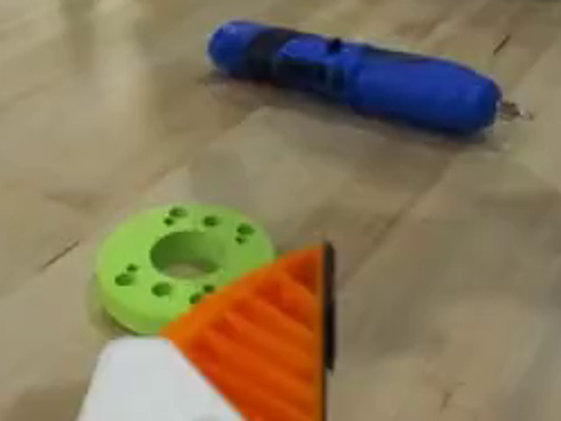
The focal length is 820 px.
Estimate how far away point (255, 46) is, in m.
0.575
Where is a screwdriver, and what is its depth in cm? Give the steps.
Location: (411, 88)
Edges: (211, 41), (524, 115)
Apparent size = sqrt((524 - 211)^2 + (115 - 41)^2) = 322 px
Physical size ≈ 23.1 cm
Depth = focal length * physical size / apparent size = 820 * 23.1 / 322 = 58.8 cm
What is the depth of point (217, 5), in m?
0.698
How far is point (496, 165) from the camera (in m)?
0.538
